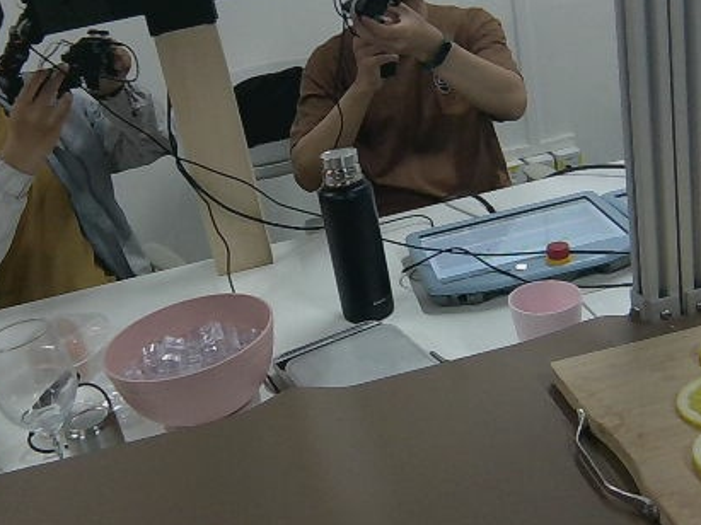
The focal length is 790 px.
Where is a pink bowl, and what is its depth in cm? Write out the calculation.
Position in the image: (202, 396)
Opposite edges: (113, 382), (272, 342)
Size in pixels = sqrt((272 - 113)**2 + (382 - 342)**2) = 164 px
Real size ~ 17.0 cm
Depth = focal length * real size / size in pixels = 790 * 17.0 / 164 = 81.9 cm
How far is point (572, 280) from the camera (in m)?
1.028
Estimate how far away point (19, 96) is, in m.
1.163
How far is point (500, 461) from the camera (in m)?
0.577
